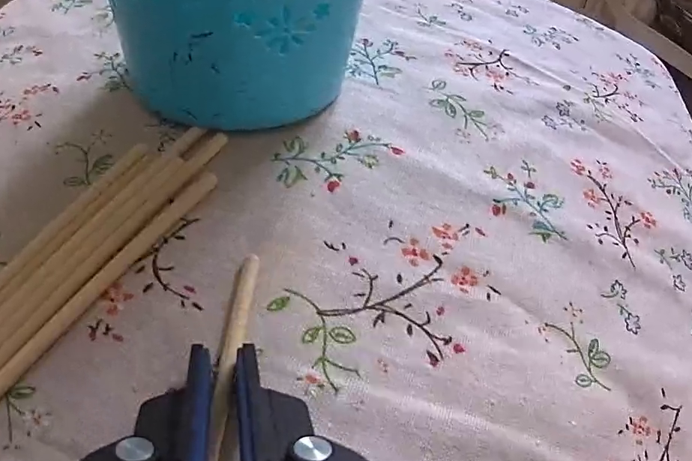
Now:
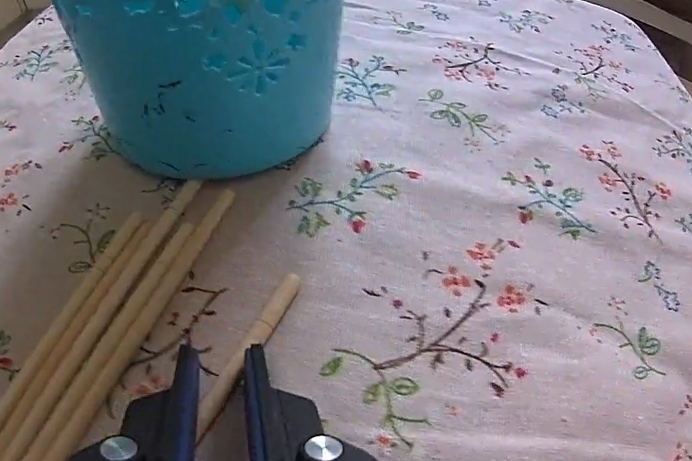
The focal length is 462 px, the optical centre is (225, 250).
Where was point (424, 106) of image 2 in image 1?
[425, 93]
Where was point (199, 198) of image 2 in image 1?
[199, 141]
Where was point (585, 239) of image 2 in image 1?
[555, 244]
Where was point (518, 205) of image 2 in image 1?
[494, 197]
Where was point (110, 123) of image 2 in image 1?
[130, 61]
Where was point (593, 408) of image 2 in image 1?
[526, 402]
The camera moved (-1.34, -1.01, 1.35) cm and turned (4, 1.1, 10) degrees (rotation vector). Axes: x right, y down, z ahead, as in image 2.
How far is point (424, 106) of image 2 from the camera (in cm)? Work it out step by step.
Same point in image 1: (425, 93)
Lens distortion: too large to triangulate
Estimated depth: about 19.4 cm
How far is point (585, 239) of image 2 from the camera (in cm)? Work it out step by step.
Same point in image 1: (555, 244)
Lens distortion: too large to triangulate
Estimated depth: about 14.0 cm
